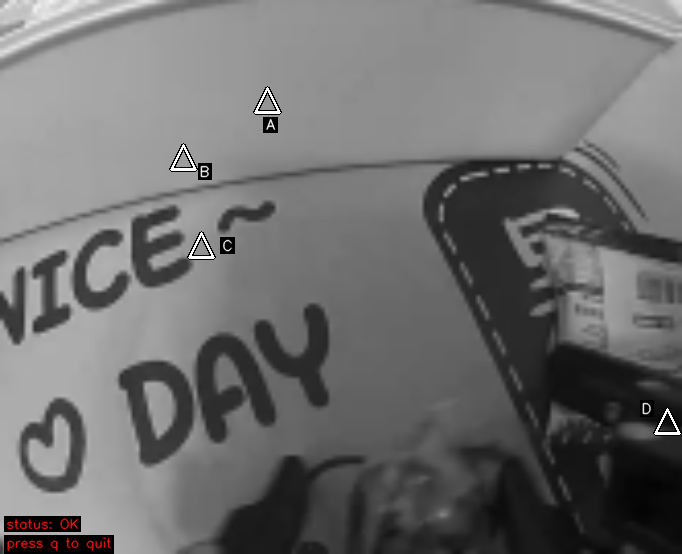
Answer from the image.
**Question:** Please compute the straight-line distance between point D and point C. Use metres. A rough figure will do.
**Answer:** 0.15 m

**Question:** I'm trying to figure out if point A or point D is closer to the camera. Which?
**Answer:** point D

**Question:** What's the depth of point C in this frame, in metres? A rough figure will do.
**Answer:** 0.15 m

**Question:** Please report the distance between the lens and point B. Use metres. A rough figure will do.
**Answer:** 0.14 m

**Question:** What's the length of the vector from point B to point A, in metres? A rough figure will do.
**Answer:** 0.04 m

